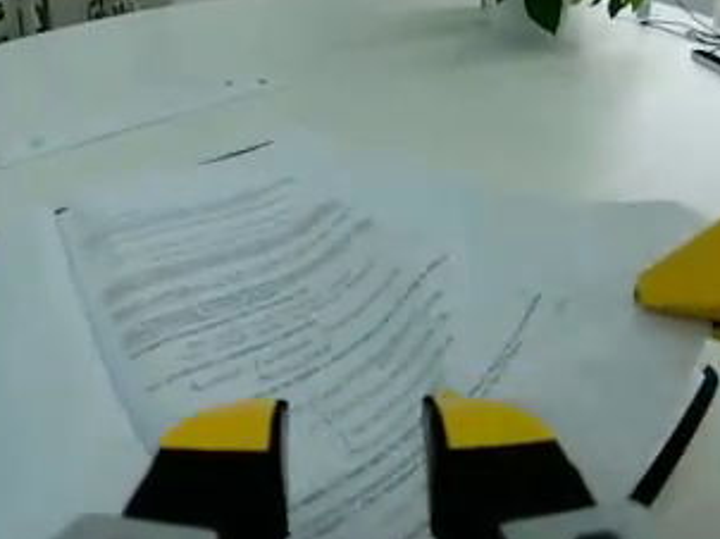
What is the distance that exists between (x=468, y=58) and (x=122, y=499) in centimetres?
57.1

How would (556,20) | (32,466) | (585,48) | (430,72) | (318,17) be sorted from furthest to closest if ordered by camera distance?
(318,17) > (585,48) > (556,20) > (430,72) > (32,466)

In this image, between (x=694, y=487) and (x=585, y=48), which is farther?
(x=585, y=48)

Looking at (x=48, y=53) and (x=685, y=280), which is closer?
(x=685, y=280)

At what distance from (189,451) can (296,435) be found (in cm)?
8.2

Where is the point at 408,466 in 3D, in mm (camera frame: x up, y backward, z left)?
(-64, -154, -15)

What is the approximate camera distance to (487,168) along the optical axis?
1.096 feet

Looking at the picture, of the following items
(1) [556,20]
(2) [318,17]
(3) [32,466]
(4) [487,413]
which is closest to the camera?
(4) [487,413]

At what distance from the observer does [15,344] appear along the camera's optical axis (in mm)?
183

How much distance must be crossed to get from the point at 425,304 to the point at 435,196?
4.34 inches

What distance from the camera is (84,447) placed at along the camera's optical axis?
152 mm

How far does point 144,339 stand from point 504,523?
6.47 inches

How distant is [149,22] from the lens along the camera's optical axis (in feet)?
2.424

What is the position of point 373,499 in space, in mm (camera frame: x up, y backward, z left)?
(-72, -145, -4)

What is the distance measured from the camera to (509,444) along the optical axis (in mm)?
93

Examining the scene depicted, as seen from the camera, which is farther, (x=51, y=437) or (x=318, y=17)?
(x=318, y=17)

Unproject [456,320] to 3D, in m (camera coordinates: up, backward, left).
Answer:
(-0.022, -0.204, -0.039)

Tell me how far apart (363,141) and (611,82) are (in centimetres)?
35.8

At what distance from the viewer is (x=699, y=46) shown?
76.4 centimetres

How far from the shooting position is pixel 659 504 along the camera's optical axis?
0.473 ft

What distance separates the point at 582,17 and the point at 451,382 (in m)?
0.969

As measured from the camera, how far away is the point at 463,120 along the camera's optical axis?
401mm

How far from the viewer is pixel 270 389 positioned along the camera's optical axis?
0.178 m
